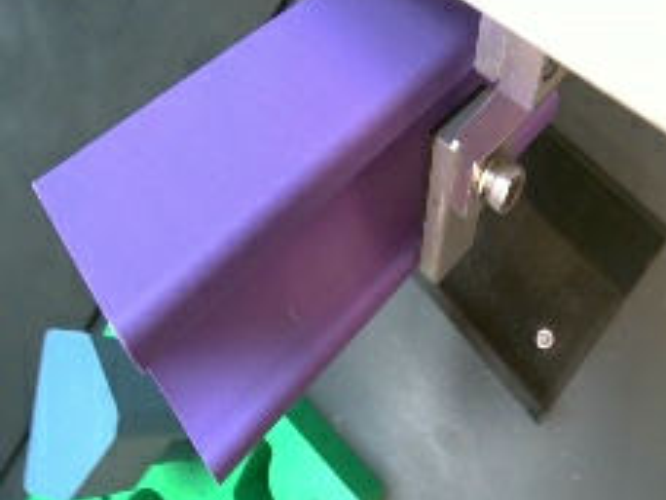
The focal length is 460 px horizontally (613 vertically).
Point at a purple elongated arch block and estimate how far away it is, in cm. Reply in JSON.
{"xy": [240, 229], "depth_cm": 8.9}
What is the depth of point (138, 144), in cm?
9.7
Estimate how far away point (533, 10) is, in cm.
7.0
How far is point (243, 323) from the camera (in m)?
0.117
